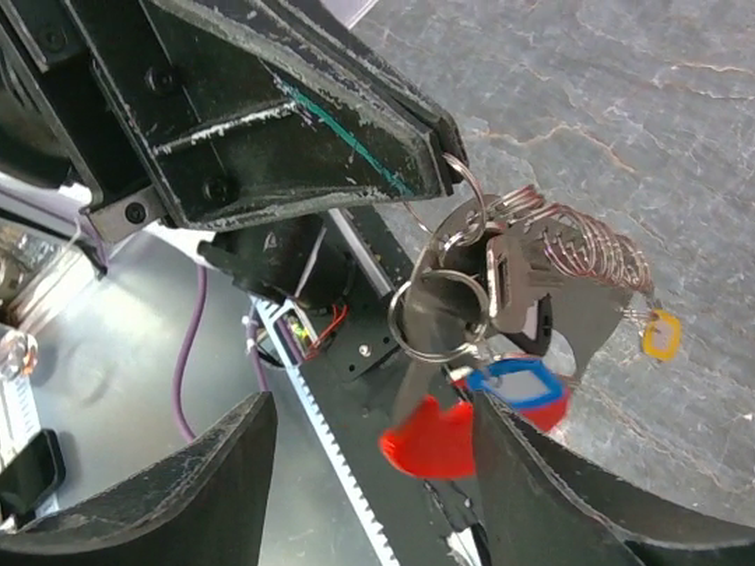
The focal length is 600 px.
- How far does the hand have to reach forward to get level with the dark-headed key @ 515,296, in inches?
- 0.3 inches forward.
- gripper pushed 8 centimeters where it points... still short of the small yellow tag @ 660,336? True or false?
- True
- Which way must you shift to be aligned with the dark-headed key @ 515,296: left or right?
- It's right for the dark-headed key @ 515,296.
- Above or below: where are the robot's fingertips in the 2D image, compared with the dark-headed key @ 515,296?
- In the 2D image, the robot's fingertips are below the dark-headed key @ 515,296.
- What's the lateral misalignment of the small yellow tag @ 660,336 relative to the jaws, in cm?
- 19.8 centimeters right to line up with the small yellow tag @ 660,336.
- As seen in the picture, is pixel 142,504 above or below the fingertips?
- In the picture, pixel 142,504 is below the fingertips.
